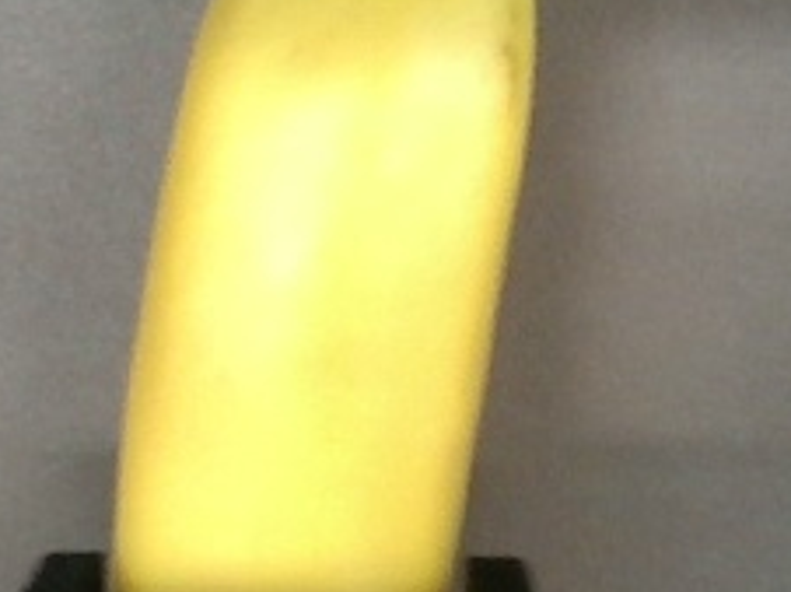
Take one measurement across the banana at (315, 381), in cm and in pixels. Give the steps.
True size ≈ 3.4 cm
Endpoints: (131, 367), (480, 395)
Apparent size = √((480 - 131)² + (395 - 367)²) = 350 px
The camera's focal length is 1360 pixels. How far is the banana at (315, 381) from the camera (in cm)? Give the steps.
Distance from the camera = focal length × true size / apparent size = 1360 × 3.4 / 350 = 13.2 cm
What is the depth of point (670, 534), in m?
0.173
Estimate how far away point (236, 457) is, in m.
0.126
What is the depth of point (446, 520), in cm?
13.3
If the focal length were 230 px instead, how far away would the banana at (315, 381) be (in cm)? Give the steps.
Distance from the camera = focal length × true size / apparent size = 230 × 3.4 / 350 = 2.2 cm
